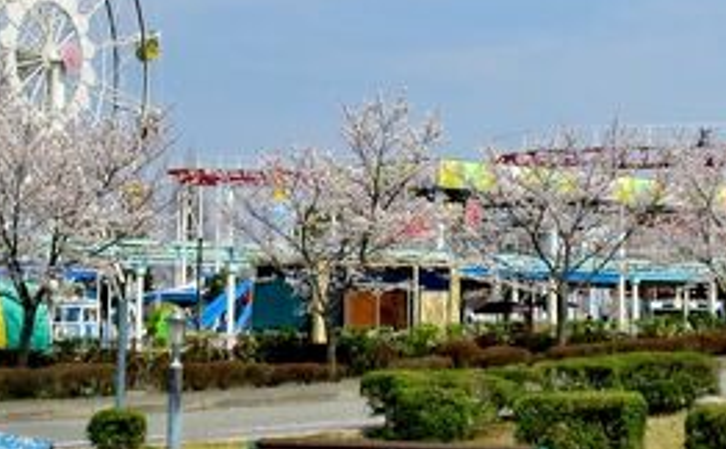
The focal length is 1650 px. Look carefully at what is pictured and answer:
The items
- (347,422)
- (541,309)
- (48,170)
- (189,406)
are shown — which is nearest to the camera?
(347,422)

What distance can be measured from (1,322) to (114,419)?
23.2m

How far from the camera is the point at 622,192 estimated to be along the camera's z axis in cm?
5246

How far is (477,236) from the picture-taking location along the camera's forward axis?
173ft

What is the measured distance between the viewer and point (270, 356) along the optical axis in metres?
40.7

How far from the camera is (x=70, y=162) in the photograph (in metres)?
38.2

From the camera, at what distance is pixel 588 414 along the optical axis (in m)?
12.1

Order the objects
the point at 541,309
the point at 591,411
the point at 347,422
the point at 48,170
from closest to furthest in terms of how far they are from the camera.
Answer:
the point at 591,411 → the point at 347,422 → the point at 48,170 → the point at 541,309

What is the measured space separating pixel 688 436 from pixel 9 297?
87.6ft

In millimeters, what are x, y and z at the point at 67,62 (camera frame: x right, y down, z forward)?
(-9224, -5068, 51626)

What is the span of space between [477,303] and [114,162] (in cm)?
2650

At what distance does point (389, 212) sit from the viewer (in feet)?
138

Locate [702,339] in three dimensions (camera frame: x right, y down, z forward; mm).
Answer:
(8255, 2794, 40267)

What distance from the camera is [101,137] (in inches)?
1648

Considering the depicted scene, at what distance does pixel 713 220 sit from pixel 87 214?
950 inches

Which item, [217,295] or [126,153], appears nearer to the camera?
[126,153]

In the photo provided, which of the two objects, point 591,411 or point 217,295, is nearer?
point 591,411

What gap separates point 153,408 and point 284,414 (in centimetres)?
333

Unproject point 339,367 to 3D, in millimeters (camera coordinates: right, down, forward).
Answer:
(-546, 3310, 38545)

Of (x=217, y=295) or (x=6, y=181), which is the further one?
(x=217, y=295)

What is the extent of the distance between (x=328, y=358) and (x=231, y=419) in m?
12.3

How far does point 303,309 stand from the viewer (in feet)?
179

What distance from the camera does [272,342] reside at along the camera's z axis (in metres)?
41.0
